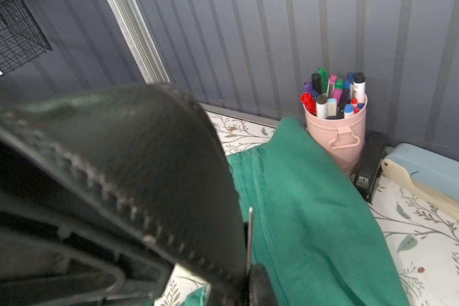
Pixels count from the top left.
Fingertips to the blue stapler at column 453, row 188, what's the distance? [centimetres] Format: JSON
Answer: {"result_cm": 36}
